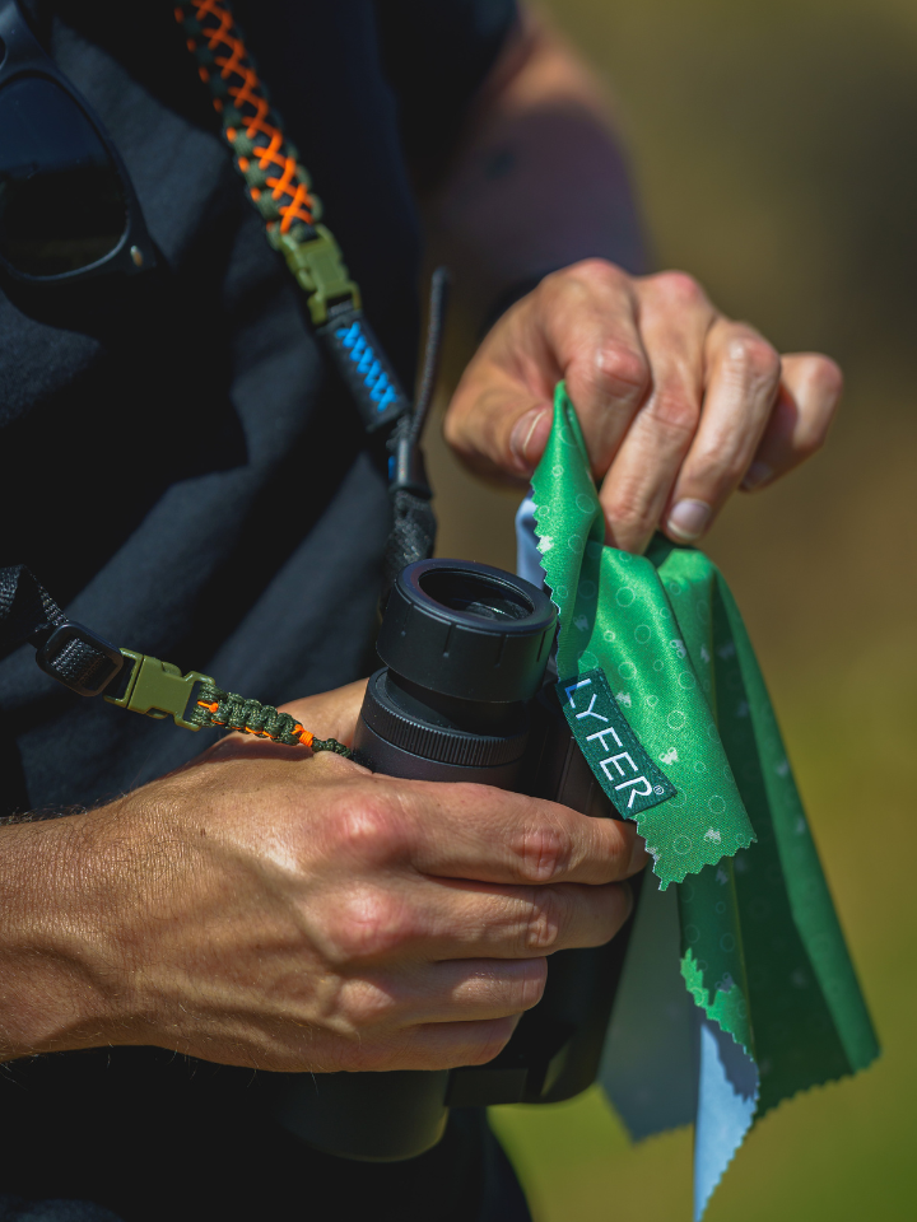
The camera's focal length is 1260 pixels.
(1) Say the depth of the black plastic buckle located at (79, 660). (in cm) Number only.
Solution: 31.4
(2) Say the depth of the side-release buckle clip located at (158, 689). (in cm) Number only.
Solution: 31.8
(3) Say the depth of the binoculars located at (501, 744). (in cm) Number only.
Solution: 30.4
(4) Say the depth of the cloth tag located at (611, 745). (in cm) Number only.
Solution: 31.8
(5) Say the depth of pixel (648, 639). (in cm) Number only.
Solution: 33.4
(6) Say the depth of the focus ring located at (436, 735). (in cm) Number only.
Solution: 29.8
